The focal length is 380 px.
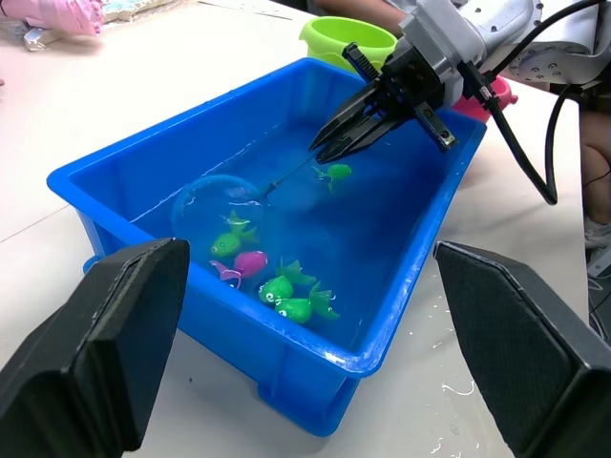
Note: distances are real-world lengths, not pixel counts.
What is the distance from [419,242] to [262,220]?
4.78 inches

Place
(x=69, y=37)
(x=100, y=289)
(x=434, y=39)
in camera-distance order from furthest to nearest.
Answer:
(x=69, y=37) > (x=434, y=39) > (x=100, y=289)

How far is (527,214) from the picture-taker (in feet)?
1.284

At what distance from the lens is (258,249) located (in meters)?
0.257

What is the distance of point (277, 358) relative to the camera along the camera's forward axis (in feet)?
0.574

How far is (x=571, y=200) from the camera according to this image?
1.379 feet

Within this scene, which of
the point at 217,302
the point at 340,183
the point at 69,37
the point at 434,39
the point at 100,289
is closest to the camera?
the point at 100,289

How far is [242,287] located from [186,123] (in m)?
0.114

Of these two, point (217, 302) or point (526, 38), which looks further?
point (526, 38)

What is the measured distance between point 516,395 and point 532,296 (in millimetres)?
18

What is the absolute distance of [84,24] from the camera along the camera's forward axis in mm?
495

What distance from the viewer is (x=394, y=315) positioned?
165 mm

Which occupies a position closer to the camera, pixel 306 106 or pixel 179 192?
pixel 179 192

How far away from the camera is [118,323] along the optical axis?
2.33 inches

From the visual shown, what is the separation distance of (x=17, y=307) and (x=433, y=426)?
25.5 centimetres

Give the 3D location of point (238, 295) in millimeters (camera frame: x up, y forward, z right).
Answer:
(-29, 159, -26)

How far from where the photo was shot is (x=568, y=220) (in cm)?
39.3

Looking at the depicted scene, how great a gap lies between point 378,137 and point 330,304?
13.0 cm

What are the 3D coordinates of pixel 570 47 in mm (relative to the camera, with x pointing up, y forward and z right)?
(131, 267, 196)

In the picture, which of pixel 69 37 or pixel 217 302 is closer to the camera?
pixel 217 302

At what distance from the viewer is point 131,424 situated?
6.4cm

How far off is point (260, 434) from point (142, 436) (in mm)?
146

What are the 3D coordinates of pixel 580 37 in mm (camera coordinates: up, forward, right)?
(135, 260, 199)
